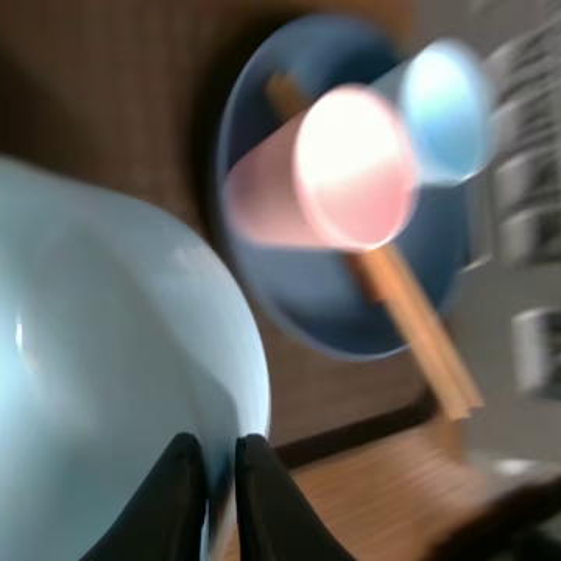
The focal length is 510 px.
Q1. In the robot's wrist image, does the tool tip move up or down to aim at the blue plate at [328, 49]?
A1. Up

Q2. Check the distance from my fingertips to the pink-inside cup at [321, 186]. No need to be exact.
A2. 7 inches

Q3. gripper pushed 20 inches where it points... still short of the blue plate at [328, 49]? (Y/N)
A3. N

Q4. In which lateral direction, left or right, does the blue plate at [328, 49] sit relative to the gripper?
A4. Right

